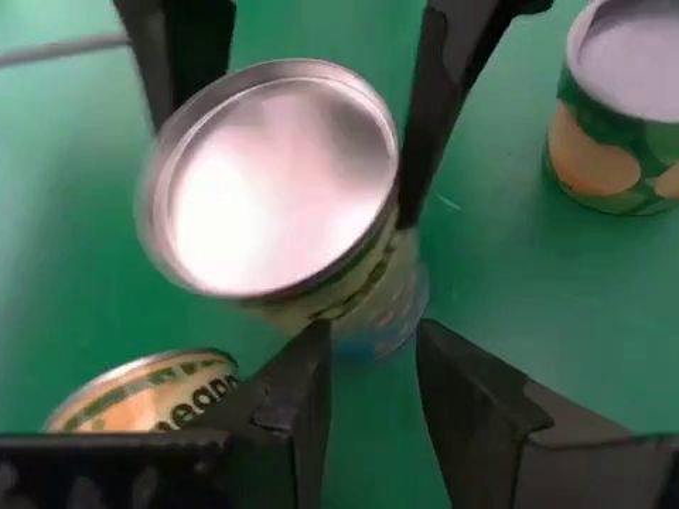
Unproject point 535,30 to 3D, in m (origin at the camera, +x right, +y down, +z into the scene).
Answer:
(0.100, -0.115, 0.235)

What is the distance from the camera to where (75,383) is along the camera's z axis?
212mm

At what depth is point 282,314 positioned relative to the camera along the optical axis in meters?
0.106

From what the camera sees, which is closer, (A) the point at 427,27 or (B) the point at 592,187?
(A) the point at 427,27

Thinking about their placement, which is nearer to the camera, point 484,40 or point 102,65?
point 484,40

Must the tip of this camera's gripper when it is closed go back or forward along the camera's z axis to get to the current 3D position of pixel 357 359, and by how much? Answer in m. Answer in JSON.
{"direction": "forward", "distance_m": 0.075}

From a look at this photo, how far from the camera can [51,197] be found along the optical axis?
0.273 meters

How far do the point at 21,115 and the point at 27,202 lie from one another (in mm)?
85

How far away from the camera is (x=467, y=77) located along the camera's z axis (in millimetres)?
105

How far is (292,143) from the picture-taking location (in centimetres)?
11.1

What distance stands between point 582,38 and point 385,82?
0.365 feet

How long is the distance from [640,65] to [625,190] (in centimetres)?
4.3

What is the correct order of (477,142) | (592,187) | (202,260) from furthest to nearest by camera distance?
(477,142)
(592,187)
(202,260)

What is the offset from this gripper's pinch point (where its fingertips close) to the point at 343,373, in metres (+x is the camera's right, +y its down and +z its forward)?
(-0.007, 0.028, 0.074)

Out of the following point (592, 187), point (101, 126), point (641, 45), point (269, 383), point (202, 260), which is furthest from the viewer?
point (101, 126)

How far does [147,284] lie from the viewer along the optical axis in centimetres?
22.7

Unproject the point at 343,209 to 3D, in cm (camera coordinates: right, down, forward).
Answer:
(0.1, -1.0, 9.9)

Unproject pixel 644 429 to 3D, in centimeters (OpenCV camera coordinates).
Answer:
(10.1, 5.8, 15.1)

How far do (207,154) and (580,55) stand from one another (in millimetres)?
126

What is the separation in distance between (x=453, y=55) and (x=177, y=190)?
0.073 metres

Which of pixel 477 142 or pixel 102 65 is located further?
pixel 102 65

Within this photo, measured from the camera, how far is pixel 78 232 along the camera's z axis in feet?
0.838

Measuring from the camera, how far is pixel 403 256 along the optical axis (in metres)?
0.123

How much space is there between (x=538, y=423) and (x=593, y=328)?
0.418ft

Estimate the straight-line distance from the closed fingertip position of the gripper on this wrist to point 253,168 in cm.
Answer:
5.0

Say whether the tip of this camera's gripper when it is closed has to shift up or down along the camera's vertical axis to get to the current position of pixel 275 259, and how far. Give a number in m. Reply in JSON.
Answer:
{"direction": "up", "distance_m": 0.019}

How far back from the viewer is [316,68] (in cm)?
11.5
